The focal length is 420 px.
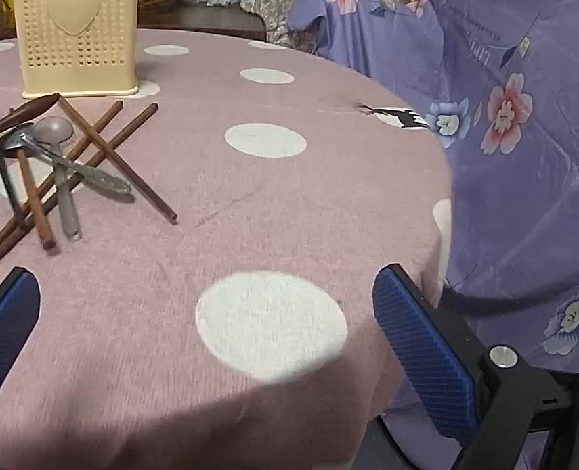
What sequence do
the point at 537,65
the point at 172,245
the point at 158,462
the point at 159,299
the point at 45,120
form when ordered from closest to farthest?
the point at 158,462 < the point at 159,299 < the point at 172,245 < the point at 45,120 < the point at 537,65

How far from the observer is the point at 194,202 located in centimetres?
26.6

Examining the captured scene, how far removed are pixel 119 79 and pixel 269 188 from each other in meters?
0.235

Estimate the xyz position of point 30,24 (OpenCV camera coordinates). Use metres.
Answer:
(-0.259, -0.207, 0.321)

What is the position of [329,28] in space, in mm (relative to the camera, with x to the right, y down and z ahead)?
(93, -405, 758)

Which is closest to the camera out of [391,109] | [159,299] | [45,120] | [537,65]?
[159,299]

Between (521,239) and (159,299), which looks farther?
(521,239)

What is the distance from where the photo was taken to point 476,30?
0.805m

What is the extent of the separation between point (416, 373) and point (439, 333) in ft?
0.045

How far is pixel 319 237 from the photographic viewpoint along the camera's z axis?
255 millimetres

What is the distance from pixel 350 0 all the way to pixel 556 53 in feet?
1.443

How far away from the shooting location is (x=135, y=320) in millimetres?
181

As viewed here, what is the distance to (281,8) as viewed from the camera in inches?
37.51

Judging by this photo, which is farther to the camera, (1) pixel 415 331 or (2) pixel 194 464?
(2) pixel 194 464

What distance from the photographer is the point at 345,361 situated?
0.192 m

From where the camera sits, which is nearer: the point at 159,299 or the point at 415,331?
the point at 415,331

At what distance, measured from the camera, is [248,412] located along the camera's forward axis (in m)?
0.167

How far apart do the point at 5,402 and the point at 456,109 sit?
98.2cm

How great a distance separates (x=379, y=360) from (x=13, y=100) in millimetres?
429

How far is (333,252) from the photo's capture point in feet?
0.806

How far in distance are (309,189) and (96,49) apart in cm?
27.2

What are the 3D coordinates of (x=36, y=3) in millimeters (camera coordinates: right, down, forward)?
(-247, -225, 309)

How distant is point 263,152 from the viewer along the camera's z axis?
1.105 feet
